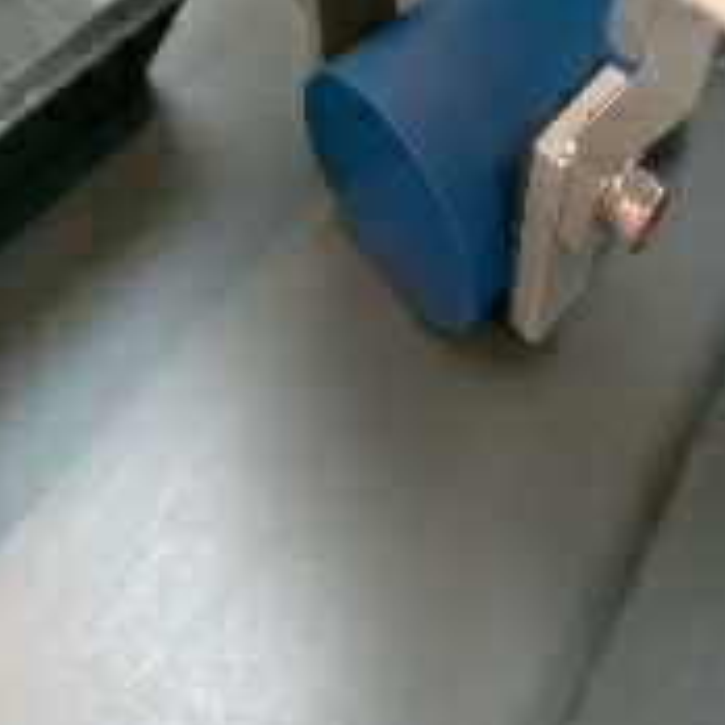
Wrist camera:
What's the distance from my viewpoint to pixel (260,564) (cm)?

Approximately 12 centimeters.

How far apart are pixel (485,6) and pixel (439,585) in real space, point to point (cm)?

Approximately 9 centimeters.

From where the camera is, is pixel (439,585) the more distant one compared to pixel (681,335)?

Nope.

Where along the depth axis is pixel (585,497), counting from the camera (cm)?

Approximately 13 centimeters.

